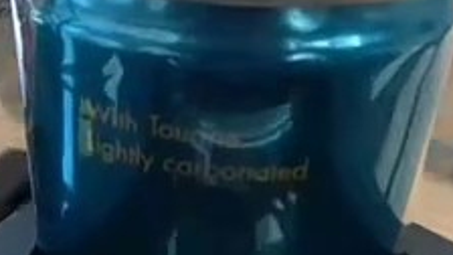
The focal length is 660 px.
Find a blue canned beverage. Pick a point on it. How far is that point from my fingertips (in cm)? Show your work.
Where the fingertips would meet: pixel (225, 228), depth: about 10.9 cm
Blue canned beverage: pixel (235, 15), depth: about 6.1 cm
Forward = object depth - fingertip depth = 6.1 - 10.9 = -4.8 cm
Right of the fingertips: about -0.4 cm
Down from the fingertips: about -2.8 cm
Distance = sqrt(forward^2 + right^2 + down^2) = sqrt((-4.8)^2 + (-0.4)^2 + (-2.8)^2) = 5.6 cm
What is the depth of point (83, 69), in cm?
6.8
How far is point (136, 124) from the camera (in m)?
0.067
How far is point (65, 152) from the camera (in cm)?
7.4
